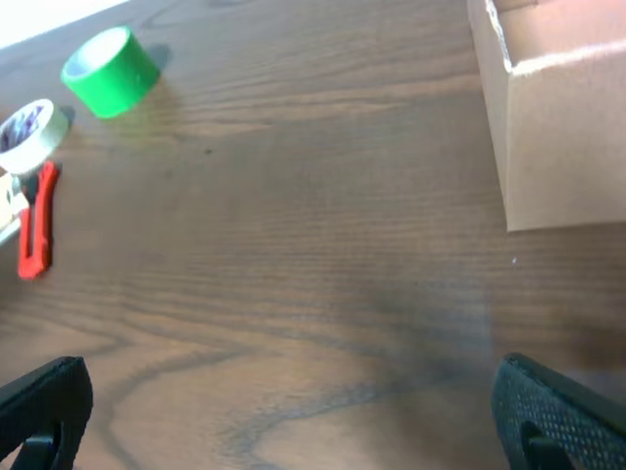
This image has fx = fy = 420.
Measured across, the green roll @ [111, 72] comes to 0.08 metres.
The green roll @ [111, 72] lies at a distance from the packing-tape roll @ [26, 139] of about 0.13 metres.
The true width of the packing-tape roll @ [26, 139] is 0.08 metres.
